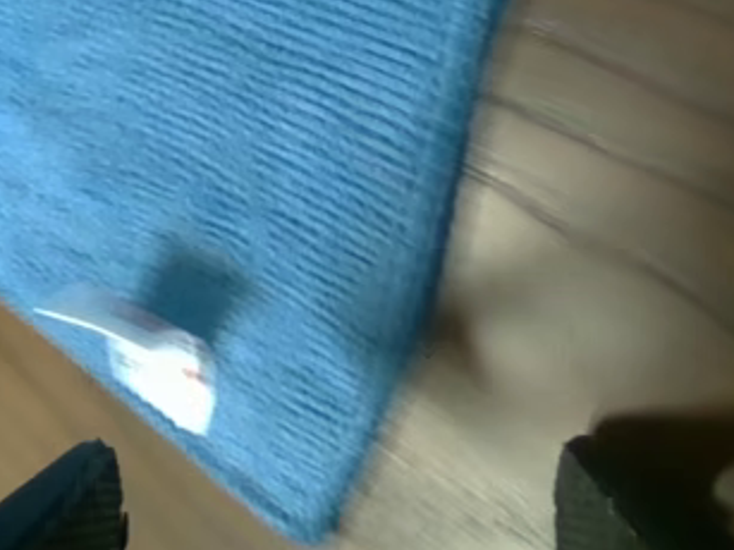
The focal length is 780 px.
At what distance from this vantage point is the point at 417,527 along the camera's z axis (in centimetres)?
11.7

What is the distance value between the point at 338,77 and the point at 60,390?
4.09 inches

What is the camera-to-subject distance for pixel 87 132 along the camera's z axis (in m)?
0.137

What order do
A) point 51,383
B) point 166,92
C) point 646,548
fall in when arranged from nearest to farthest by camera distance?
point 646,548 → point 166,92 → point 51,383

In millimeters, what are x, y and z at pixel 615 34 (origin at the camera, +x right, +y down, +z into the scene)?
(27, -26, 83)

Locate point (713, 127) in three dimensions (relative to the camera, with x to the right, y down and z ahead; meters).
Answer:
(0.036, -0.015, 0.080)

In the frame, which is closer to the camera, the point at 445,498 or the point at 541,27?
the point at 541,27

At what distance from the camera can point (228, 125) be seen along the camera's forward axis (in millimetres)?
117

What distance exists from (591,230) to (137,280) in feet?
0.273

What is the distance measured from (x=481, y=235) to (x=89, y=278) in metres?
0.083

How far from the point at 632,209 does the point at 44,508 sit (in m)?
0.069

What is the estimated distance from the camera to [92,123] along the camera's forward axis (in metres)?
0.135

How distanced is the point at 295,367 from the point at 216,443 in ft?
0.085

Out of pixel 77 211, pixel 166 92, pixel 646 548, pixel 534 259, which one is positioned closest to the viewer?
pixel 646 548

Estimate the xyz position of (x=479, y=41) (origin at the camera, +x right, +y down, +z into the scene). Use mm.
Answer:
(13, -28, 92)

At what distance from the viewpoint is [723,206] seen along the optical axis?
0.268 feet

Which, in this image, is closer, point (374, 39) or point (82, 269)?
point (374, 39)

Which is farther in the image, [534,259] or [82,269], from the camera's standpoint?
[82,269]

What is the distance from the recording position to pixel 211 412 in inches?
5.30

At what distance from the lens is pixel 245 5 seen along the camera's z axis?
0.109 metres

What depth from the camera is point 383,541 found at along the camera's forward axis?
0.399ft

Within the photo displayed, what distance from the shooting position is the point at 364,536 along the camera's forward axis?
4.87 inches

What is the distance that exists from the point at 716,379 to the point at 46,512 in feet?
0.231
